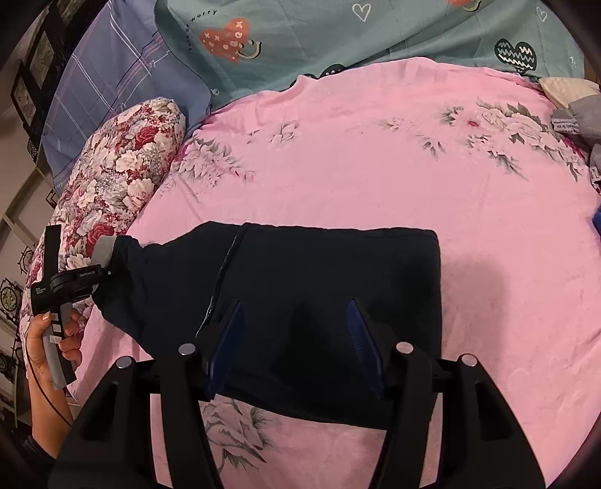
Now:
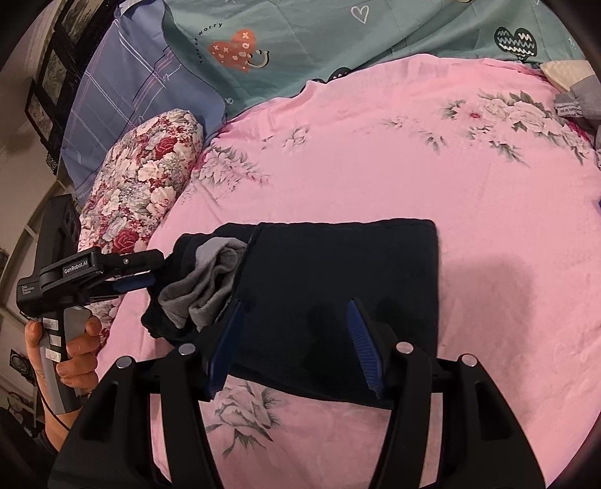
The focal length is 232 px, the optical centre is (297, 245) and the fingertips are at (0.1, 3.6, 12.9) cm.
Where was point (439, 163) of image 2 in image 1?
[437, 170]
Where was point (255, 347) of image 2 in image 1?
[243, 365]
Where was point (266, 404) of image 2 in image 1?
[256, 424]
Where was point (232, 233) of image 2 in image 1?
[214, 233]
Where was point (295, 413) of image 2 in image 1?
[288, 434]
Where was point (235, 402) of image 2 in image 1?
[222, 421]
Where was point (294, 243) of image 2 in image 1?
[284, 247]
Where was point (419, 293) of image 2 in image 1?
[422, 309]
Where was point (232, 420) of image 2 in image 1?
[219, 440]
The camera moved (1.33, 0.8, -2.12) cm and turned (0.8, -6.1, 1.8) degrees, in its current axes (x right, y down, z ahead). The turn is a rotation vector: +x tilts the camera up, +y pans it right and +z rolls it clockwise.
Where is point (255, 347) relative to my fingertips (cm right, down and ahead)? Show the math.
In image 1: (243, 365)
Lens distortion: too large to triangulate
Depth by eye ≈ 17.6 cm
Right of the camera ≈ -3.4 cm
Down from the camera ≈ 8.5 cm
Offset = (right, down, depth) - fingertips = (-3.4, 8.5, 17.6) - (0.1, 3.6, 12.9) = (-3.5, 4.9, 4.7) cm
Between the fingers? no
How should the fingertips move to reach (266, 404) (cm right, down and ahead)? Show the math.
In image 1: (256, 424)
Lens distortion: too large to triangulate
Depth by eye ≈ 16.0 cm
Right of the camera ≈ -2.6 cm
Down from the camera ≈ 13.4 cm
Offset = (right, down, depth) - fingertips = (-2.6, 13.4, 16.0) - (0.1, 3.6, 12.9) = (-2.7, 9.8, 3.1) cm
Between the fingers? no
